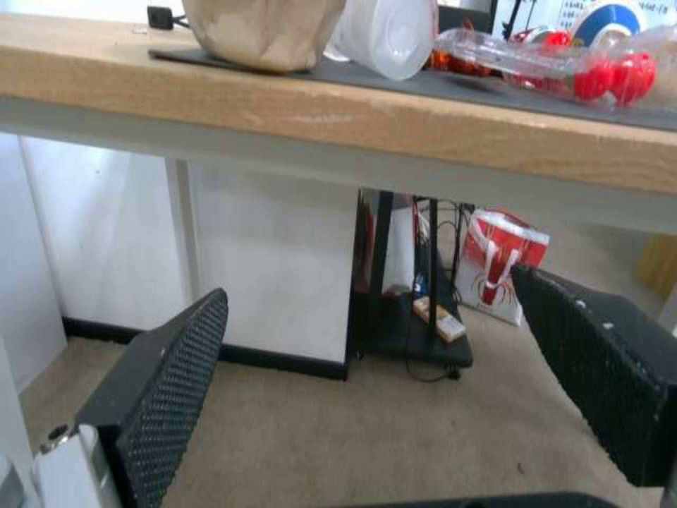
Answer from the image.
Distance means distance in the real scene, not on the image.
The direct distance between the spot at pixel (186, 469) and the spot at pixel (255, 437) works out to 167 millimetres.
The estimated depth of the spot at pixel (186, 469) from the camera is 808 millimetres.
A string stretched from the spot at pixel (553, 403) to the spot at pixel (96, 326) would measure 1441 millimetres.
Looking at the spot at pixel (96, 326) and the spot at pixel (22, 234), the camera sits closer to the spot at pixel (22, 234).
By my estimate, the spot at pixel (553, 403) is 1083 millimetres from the camera.
